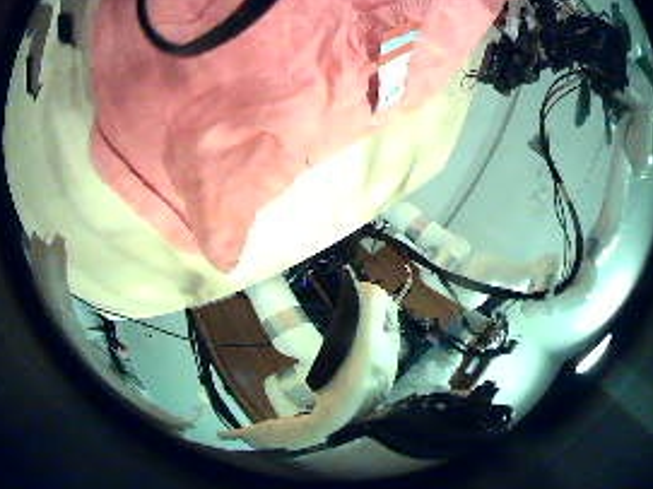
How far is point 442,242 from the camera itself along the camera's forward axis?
1.648ft

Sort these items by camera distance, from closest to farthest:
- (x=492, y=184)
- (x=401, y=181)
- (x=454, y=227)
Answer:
(x=401, y=181) → (x=492, y=184) → (x=454, y=227)

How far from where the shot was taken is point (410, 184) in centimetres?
51.9

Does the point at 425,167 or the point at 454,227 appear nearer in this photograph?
the point at 425,167

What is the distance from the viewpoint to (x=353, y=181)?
31.0 centimetres

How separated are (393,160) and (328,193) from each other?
171 mm

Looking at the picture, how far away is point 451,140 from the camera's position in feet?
1.715

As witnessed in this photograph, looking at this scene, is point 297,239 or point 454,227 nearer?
point 297,239

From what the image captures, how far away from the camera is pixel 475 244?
4.089 ft

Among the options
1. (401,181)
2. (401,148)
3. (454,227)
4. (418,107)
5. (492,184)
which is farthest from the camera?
(454,227)

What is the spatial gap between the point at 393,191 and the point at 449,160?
0.890 metres

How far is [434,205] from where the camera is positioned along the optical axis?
1313mm

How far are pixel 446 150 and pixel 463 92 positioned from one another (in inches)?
9.96

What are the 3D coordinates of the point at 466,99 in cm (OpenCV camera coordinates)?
(48.7, -41.3, 37.1)

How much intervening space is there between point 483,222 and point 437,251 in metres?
0.974

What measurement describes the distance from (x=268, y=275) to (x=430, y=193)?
1.326 m

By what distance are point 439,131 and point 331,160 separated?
1.311 feet

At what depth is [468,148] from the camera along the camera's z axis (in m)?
0.827

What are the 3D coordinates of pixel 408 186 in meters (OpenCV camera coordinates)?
(0.256, -0.160, 0.524)

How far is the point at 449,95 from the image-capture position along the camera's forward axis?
0.285 metres

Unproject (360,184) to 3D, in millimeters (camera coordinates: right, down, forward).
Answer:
(64, -109, 330)

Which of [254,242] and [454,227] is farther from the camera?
[454,227]

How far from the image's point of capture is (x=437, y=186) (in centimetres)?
118.7
